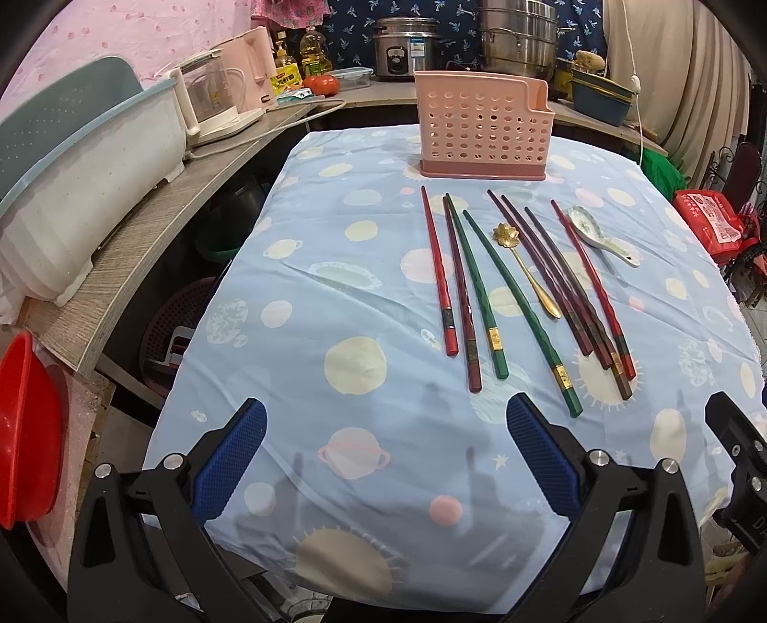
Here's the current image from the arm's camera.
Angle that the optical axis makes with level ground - 52 degrees
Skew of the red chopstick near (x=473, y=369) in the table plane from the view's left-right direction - 87 degrees
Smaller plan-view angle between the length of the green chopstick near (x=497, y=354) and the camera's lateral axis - 88 degrees
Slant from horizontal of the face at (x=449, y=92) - 87 degrees
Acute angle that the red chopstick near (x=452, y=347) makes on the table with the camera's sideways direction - 90 degrees
